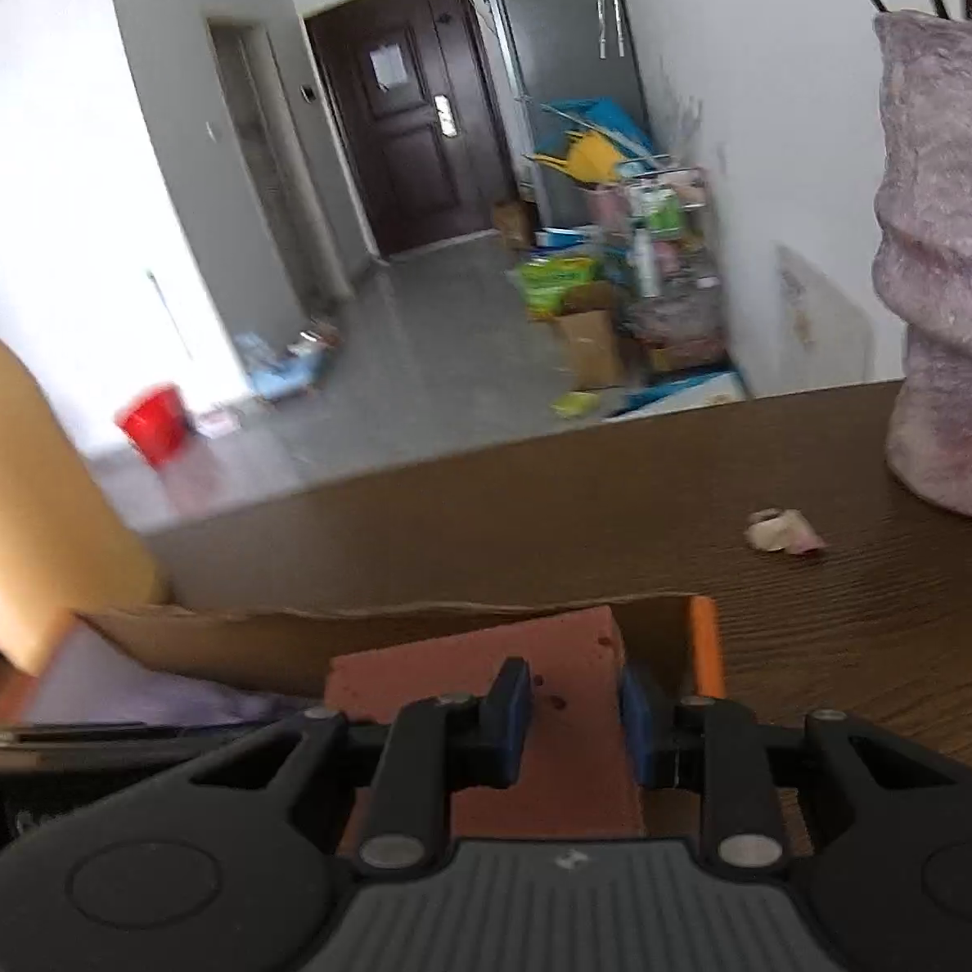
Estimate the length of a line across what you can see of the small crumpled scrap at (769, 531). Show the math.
True size: about 3.6 cm
Endpoints: (744, 530), (816, 533)
Size in the image = sqrt((816 - 744)^2 + (533 - 530)^2) = 72 px
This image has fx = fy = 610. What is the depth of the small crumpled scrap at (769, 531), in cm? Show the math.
Depth = focal length * true size / size in the image = 610 * 3.6 / 72 = 30.5 cm
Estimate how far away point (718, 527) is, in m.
0.304
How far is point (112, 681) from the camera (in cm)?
25.7
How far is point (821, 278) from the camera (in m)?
0.951
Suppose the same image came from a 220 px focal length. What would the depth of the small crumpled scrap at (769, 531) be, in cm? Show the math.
Depth = focal length * true size / size in the image = 220 * 3.6 / 72 = 11.0 cm
